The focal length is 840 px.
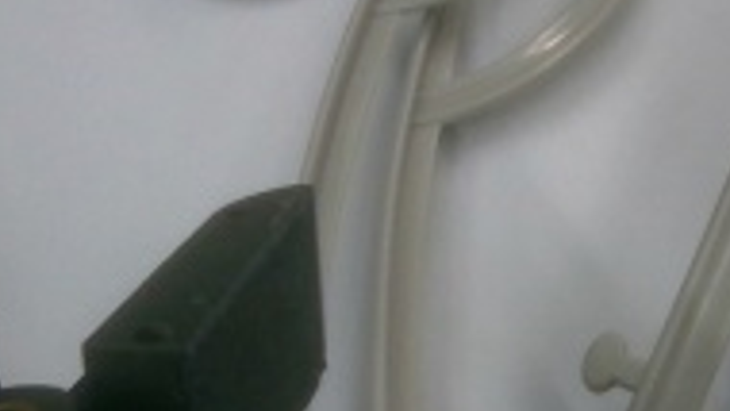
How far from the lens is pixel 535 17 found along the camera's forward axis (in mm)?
202

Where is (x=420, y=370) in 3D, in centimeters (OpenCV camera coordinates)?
(1.2, 3.3, 17.1)

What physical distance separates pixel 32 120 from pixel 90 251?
4.0cm

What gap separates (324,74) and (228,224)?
117mm

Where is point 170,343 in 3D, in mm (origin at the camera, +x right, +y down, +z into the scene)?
(-15, 11, 71)

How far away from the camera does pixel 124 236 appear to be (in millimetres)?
196

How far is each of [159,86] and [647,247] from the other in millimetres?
122

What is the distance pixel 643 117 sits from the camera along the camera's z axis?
0.605 ft

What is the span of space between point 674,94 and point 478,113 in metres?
0.05

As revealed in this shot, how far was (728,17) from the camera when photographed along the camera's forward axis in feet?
0.63

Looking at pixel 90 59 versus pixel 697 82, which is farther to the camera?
pixel 90 59

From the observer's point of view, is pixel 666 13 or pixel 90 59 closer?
pixel 666 13

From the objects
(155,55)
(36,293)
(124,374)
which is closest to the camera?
(124,374)

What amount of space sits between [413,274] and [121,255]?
2.54 inches

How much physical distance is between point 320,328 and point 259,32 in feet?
0.42

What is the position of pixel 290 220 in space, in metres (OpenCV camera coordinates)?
(-0.008, 0.002, 0.093)

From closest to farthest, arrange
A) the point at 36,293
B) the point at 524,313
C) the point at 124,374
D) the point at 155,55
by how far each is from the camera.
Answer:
the point at 124,374
the point at 524,313
the point at 36,293
the point at 155,55

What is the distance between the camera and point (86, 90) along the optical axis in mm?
216

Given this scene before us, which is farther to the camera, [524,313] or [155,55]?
[155,55]

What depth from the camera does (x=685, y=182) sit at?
0.18 metres

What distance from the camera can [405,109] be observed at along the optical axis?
0.19 m

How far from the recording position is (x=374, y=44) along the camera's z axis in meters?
0.20

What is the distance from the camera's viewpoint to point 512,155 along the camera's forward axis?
18.7 cm
